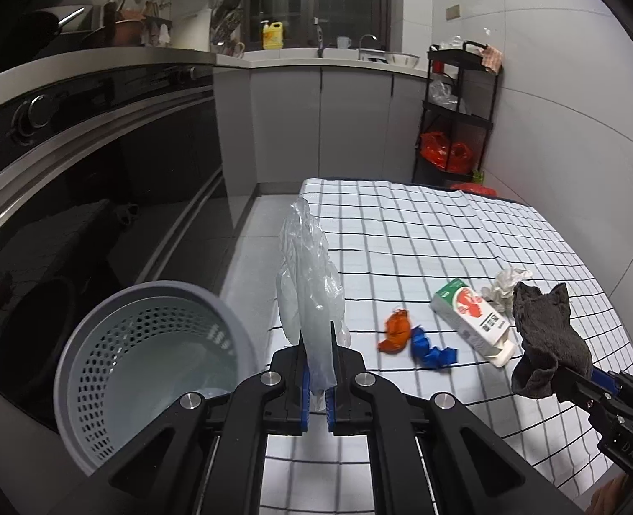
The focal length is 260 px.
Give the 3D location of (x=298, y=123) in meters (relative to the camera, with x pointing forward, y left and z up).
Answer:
(1.190, 0.090, 0.686)

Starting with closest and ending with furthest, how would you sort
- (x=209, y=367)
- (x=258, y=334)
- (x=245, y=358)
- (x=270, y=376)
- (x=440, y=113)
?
(x=270, y=376)
(x=245, y=358)
(x=209, y=367)
(x=258, y=334)
(x=440, y=113)

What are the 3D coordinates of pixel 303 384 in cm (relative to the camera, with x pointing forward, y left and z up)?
(7.7, 0.4, -4.2)

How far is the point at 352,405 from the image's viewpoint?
6.9 cm

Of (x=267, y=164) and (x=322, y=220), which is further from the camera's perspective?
(x=267, y=164)

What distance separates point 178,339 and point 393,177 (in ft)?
4.435

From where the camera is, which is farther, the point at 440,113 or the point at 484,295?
the point at 440,113

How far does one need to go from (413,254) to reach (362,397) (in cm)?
33.6

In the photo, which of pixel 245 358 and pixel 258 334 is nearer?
pixel 245 358

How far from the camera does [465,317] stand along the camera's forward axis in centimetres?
25.1

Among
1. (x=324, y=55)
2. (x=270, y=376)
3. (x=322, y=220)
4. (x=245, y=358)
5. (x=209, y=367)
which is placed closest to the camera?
(x=270, y=376)

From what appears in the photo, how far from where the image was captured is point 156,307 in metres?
0.297

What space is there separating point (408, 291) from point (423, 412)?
10.47 inches

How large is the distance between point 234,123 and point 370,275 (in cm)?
89.7

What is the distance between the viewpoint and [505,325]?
0.236 metres

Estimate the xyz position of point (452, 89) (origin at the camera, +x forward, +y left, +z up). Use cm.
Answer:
(88.4, -63.4, 78.9)

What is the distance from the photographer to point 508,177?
2.521 feet

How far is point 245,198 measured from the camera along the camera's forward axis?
1.186m

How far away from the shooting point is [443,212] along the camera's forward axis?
48.5cm

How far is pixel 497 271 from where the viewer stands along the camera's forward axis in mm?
342

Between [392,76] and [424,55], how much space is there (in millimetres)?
403

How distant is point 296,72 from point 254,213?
76.2 centimetres

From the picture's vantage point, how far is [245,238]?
1.131 meters
